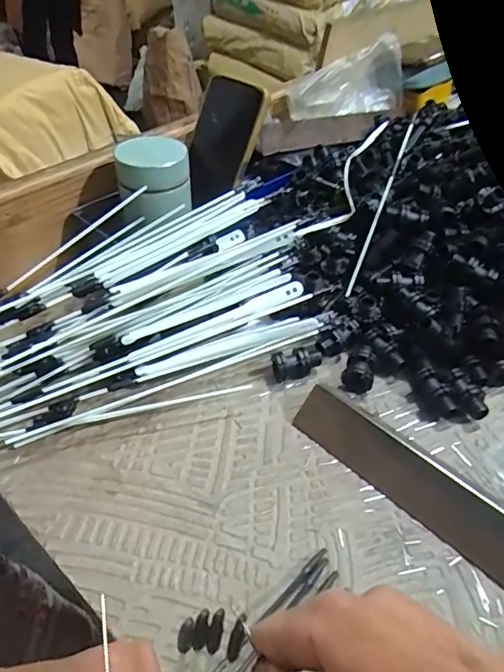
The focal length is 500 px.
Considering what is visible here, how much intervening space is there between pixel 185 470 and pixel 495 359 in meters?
0.245

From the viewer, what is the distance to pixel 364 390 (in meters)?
0.377

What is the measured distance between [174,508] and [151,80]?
2719 millimetres

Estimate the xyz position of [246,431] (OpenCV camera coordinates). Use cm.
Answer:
(-0.4, 6.8, 35.6)

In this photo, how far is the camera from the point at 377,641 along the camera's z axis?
0.107 m

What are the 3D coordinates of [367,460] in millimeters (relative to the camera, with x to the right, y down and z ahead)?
(76, 81, 326)

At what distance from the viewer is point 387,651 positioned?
10.4 centimetres

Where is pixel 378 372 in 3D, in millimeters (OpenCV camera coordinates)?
(102, 29, 400)

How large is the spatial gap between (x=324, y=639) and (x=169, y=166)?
1.270ft

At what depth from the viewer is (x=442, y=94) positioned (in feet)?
2.468

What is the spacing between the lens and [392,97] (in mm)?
687

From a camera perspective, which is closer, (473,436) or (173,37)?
(473,436)

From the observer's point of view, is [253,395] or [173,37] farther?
[173,37]

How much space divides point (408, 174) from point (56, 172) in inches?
13.35

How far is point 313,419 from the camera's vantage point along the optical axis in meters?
0.349

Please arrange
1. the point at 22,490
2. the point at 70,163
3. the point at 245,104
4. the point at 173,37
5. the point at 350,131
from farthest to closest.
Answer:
the point at 173,37, the point at 350,131, the point at 245,104, the point at 70,163, the point at 22,490

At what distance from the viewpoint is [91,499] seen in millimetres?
318

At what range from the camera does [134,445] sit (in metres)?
0.347

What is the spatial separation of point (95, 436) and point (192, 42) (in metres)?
2.611

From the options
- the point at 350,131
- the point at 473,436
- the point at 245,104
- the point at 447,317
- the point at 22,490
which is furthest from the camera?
the point at 350,131

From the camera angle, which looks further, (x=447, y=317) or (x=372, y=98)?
(x=372, y=98)

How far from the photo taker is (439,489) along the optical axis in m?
0.299

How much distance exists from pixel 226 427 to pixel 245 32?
2362mm
